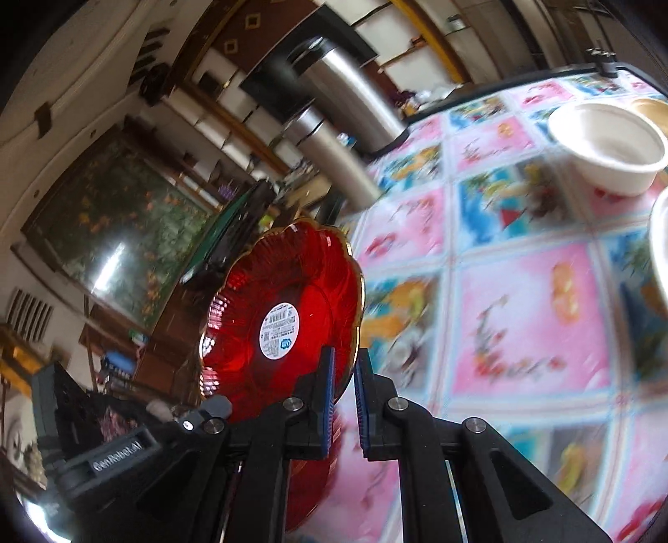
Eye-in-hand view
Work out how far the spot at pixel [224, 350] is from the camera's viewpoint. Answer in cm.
18.3 centimeters
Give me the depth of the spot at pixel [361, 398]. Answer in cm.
8.5 centimeters
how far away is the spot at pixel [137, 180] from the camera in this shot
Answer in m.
2.216 meters
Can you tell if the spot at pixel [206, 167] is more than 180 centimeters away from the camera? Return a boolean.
true
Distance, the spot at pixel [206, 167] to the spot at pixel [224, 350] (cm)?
376.7 centimeters
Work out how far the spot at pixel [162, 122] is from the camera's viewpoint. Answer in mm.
2259 millimeters
